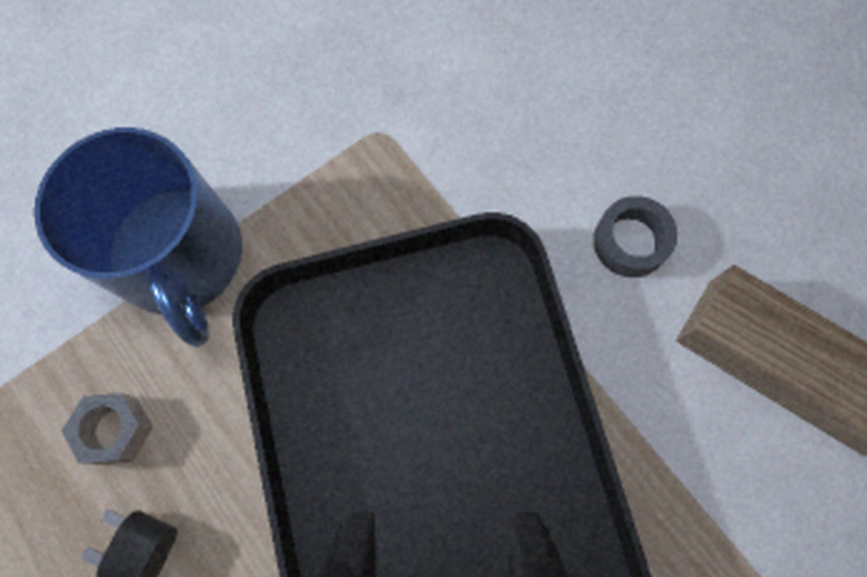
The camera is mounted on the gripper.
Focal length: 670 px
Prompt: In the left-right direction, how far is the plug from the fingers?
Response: 167 mm to the left

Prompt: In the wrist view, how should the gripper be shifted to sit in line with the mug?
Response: 201 mm to the left, 26 mm up

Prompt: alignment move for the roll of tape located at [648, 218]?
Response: 131 mm to the right, 27 mm up

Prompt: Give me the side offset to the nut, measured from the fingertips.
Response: 209 mm to the left

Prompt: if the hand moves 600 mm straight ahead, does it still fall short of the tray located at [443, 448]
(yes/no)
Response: no

